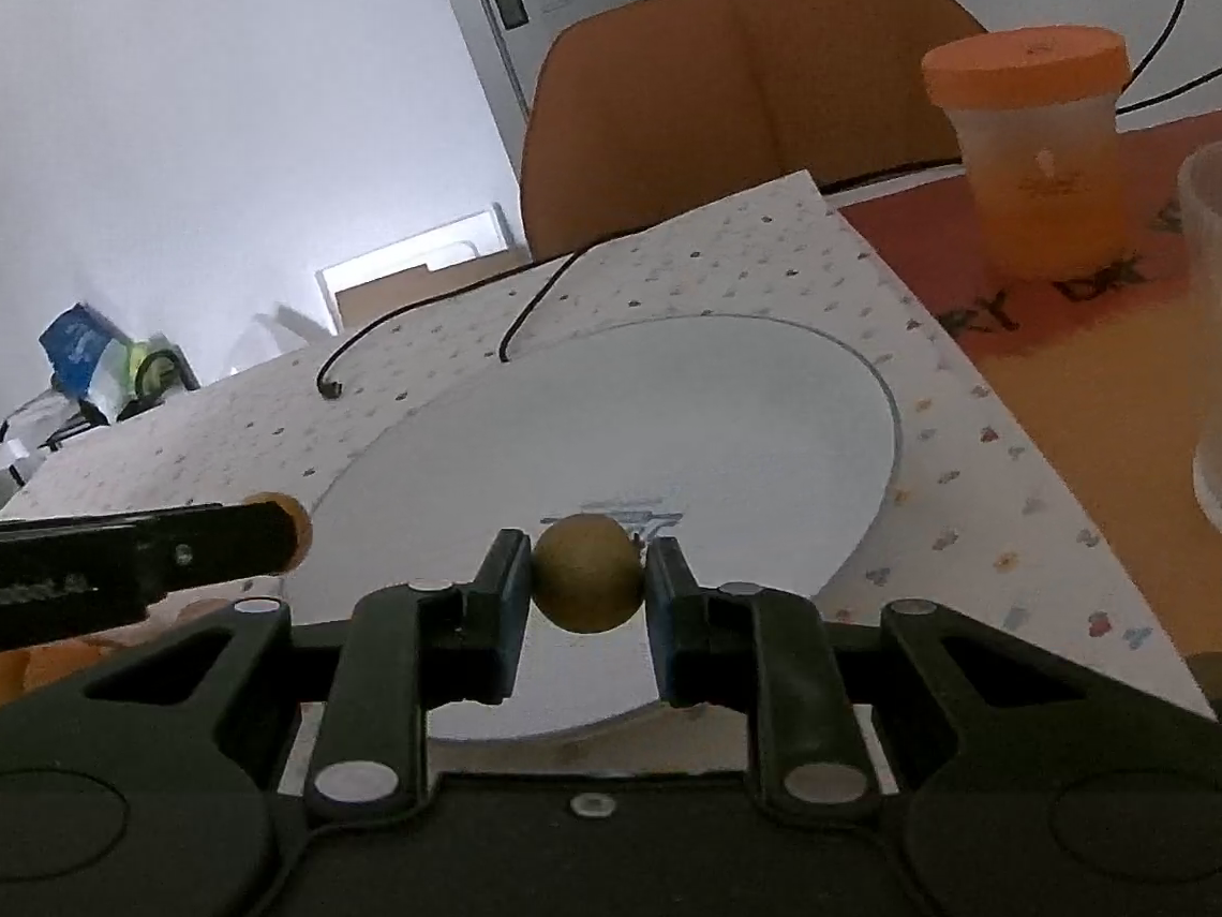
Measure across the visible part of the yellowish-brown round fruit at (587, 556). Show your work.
Actual span ~ 2.0 cm
Opposite edges: (587, 514), (587, 633)
Span in the image = 633 - 514 = 119 px
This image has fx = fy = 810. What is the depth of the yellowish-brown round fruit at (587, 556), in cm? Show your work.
Distance = focal length * actual span / span in the image = 810 * 2.0 / 119 = 13.6 cm
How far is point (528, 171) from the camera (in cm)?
68.6
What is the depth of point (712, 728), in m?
0.190
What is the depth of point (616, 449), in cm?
30.4
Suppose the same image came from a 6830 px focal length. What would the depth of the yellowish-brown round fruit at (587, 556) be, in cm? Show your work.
Distance = focal length * actual span / span in the image = 6830 * 2.0 / 119 = 114.8 cm
